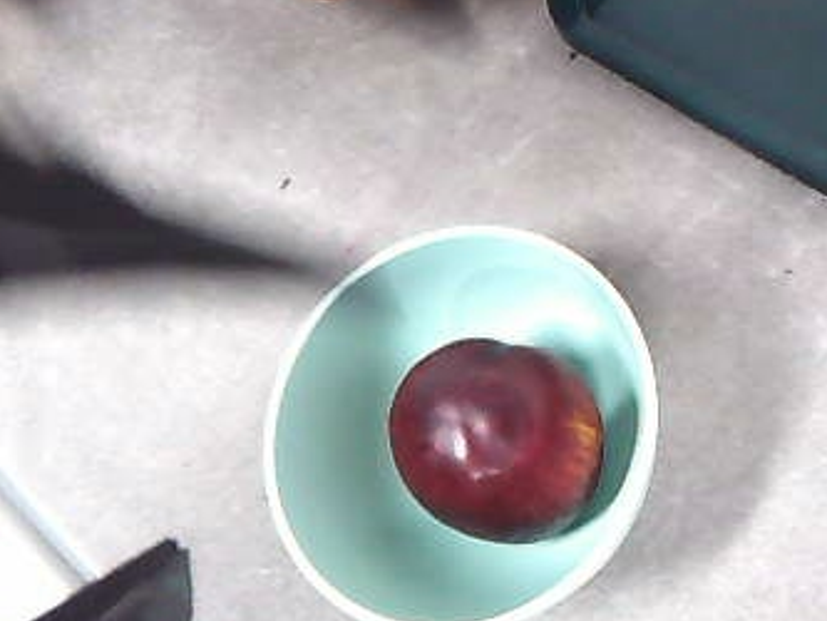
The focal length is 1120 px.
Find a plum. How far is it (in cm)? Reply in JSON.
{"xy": [497, 438], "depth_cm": 30.9}
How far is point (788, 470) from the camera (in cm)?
34.0
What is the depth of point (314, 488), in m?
0.332
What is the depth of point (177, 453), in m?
0.409
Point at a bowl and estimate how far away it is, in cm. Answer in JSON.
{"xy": [329, 460], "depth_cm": 34.5}
